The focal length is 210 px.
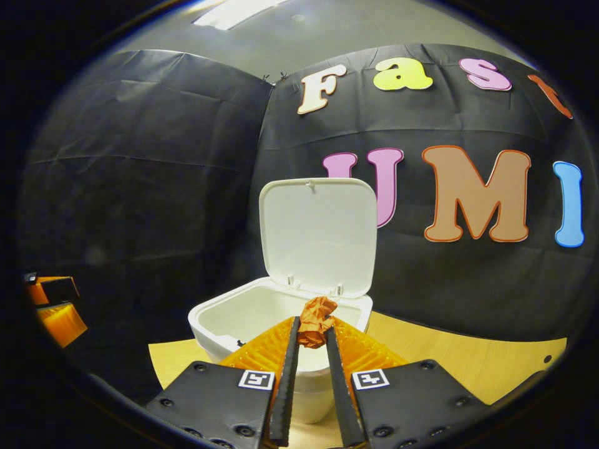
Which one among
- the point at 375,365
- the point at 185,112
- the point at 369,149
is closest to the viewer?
the point at 375,365

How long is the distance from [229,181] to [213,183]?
0.091 m

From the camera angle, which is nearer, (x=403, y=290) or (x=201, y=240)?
(x=403, y=290)

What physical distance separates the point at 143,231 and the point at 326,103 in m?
1.059

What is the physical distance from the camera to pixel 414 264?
55.6cm

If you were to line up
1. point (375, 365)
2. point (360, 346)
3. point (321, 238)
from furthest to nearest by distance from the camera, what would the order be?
point (321, 238) → point (360, 346) → point (375, 365)

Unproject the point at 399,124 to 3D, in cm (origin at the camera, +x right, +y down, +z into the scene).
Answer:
(31.8, -38.3, 54.7)

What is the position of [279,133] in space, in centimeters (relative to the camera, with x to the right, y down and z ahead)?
(-10.7, -54.4, 97.8)

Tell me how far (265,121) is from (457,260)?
1197mm

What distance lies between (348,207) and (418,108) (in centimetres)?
55.7

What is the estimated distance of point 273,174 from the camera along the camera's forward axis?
3.336 ft

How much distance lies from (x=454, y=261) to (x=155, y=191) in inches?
48.20

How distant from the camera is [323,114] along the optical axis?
2.512 feet

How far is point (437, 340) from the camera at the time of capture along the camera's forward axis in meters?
0.390

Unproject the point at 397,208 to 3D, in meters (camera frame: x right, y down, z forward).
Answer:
(0.306, -0.063, 0.593)

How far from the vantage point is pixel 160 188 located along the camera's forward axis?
0.814 m

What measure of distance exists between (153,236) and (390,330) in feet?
3.483

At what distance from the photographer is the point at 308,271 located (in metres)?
0.342

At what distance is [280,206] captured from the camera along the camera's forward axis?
34.9cm

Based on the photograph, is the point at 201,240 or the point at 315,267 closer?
the point at 315,267

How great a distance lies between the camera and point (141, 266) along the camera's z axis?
0.741 m

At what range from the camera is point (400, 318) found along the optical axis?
0.571m

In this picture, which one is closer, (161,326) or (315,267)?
(315,267)
